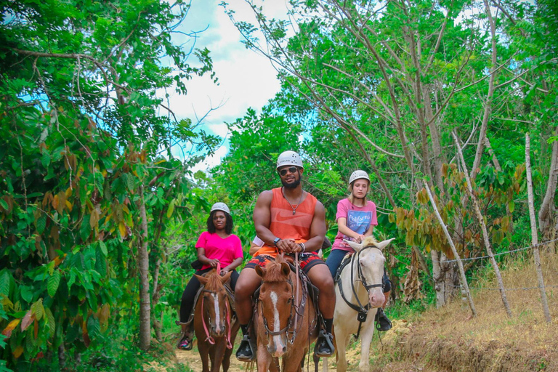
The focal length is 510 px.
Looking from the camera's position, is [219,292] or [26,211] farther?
[219,292]

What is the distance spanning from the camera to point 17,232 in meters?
5.04

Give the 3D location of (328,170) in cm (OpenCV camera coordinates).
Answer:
(130, -41, 1324)

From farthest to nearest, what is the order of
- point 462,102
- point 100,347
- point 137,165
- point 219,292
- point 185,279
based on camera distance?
point 185,279 > point 462,102 > point 100,347 > point 219,292 > point 137,165

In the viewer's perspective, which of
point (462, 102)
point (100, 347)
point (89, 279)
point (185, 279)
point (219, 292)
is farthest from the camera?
point (185, 279)

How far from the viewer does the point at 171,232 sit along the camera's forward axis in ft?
58.7

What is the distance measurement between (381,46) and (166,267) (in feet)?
24.4

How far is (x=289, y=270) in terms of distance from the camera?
15.4ft

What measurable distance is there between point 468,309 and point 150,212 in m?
6.42

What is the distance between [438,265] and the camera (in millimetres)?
10625

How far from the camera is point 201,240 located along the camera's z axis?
8.28 metres

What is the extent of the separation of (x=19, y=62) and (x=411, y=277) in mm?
8800

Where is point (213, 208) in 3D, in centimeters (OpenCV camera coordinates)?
(-109, 37, 849)

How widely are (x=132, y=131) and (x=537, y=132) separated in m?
7.22

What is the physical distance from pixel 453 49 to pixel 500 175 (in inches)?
196

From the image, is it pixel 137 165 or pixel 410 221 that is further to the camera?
pixel 410 221

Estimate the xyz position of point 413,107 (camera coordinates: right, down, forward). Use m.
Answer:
(2.70, -1.58, 10.19)

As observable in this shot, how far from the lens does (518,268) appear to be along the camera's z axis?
10266 millimetres

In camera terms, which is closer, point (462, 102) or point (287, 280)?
point (287, 280)

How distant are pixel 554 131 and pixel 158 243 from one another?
8310 millimetres

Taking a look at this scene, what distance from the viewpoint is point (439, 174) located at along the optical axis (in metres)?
10.8

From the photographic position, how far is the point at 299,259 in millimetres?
5441

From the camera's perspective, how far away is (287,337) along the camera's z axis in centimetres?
471
